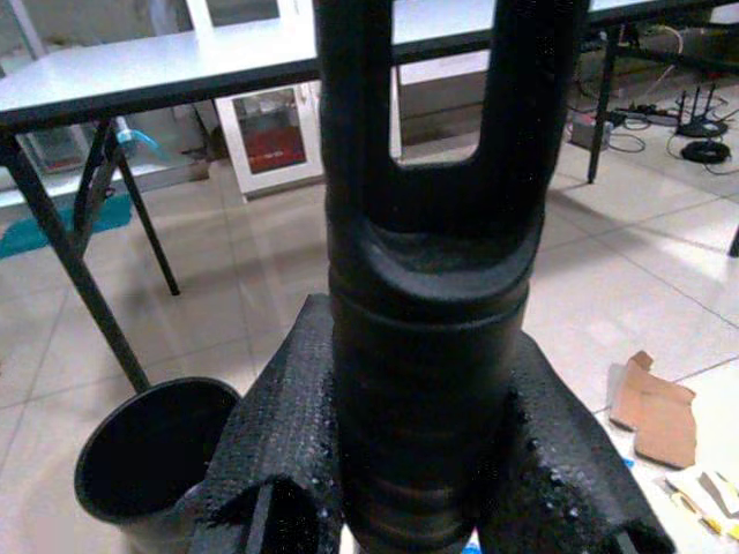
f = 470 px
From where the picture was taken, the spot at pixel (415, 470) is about 62 millimeters away.
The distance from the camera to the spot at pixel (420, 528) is 68 millimeters.
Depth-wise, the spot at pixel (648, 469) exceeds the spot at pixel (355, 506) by 745 millimeters.
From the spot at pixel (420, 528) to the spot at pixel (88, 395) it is 1253 millimeters.
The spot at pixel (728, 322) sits 1113 millimeters from the camera.
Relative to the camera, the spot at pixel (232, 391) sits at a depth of 758 millimeters.
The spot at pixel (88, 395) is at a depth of 1101 millimeters.
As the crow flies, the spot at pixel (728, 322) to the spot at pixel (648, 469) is 525 millimeters.
